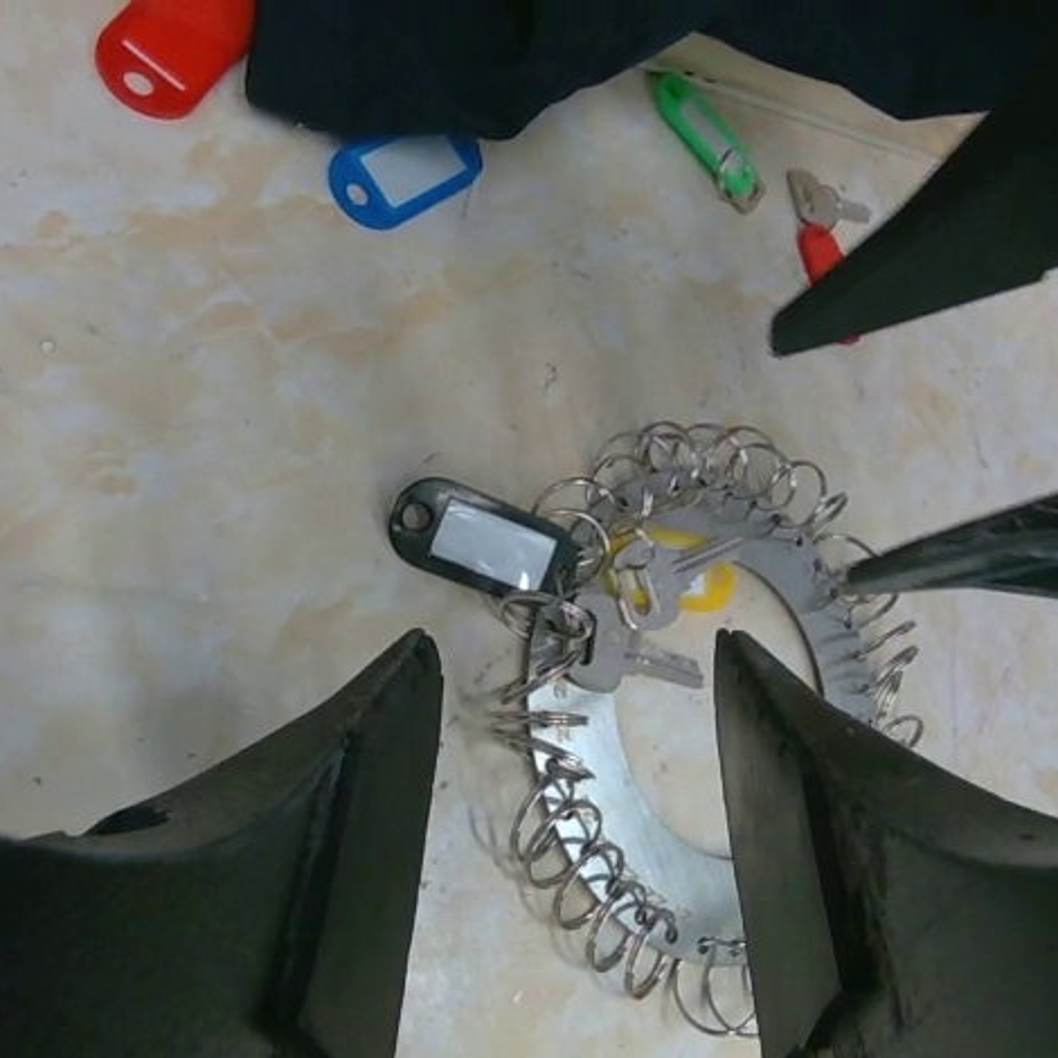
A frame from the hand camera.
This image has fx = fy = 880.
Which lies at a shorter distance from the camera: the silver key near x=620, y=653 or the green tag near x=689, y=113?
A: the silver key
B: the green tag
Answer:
A
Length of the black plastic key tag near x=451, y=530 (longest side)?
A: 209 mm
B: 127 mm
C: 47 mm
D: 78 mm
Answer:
C
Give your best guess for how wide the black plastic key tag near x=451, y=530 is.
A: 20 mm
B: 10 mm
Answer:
A
